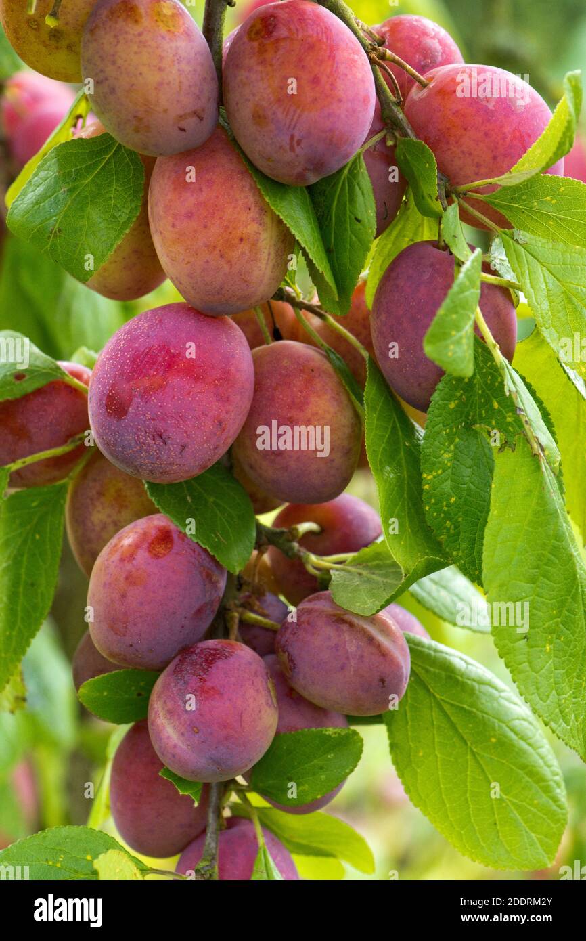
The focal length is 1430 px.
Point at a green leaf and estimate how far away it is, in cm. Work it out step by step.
Pixel: (477, 760)
Endpoints: (407, 636), (539, 868)
Span in the image = sqrt((539 - 407)**2 + (868 - 636)**2) = 267 px
Real span ~ 7.6 cm
Distance from the camera = focal length * real span / span in the image = 1430 * 7.6 / 267 = 40.7 cm
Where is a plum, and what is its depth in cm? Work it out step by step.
Pixel: (216, 229)
Endpoints: (185, 154), (248, 308)
Span in the image = sqrt((248 - 185)**2 + (308 - 154)**2) = 166 px
Real span ~ 4.2 cm
Distance from the camera = focal length * real span / span in the image = 1430 * 4.2 / 166 = 36.2 cm
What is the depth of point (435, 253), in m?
0.363
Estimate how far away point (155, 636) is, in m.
0.374
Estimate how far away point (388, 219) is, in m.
0.382
